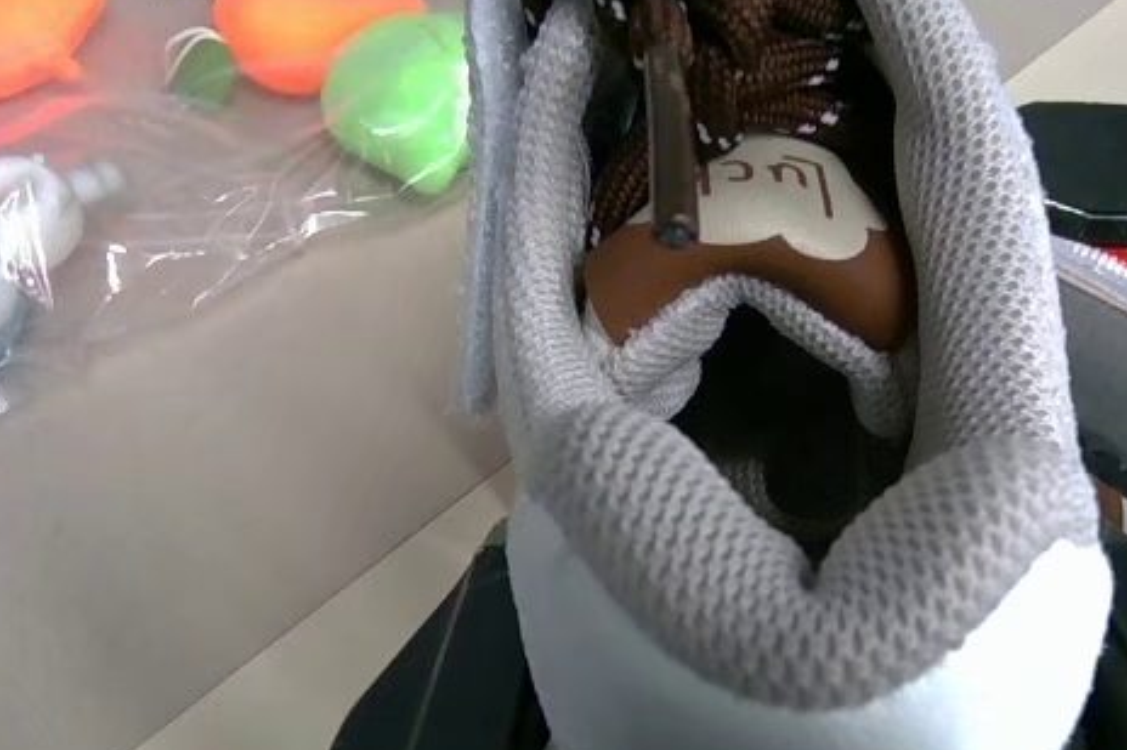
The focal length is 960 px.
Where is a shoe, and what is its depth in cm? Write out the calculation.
Location: (810, 571)
Endpoints: (521, 482), (1066, 384)
Size in the image = sqrt((1066 - 521)^2 + (482 - 384)^2) = 554 px
Actual size ≈ 3.8 cm
Depth = focal length * actual size / size in the image = 960 * 3.8 / 554 = 6.6 cm
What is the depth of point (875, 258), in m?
0.07
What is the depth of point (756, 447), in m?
0.08
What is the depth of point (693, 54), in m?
0.08
